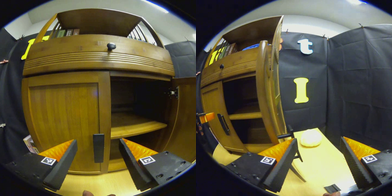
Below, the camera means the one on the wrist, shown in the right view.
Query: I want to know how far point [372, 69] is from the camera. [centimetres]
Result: 45.9 cm.
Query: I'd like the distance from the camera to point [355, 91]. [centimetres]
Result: 67.6 cm.
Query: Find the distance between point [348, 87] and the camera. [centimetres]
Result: 75.1 cm.
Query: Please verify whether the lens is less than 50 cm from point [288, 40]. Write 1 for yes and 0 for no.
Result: 0
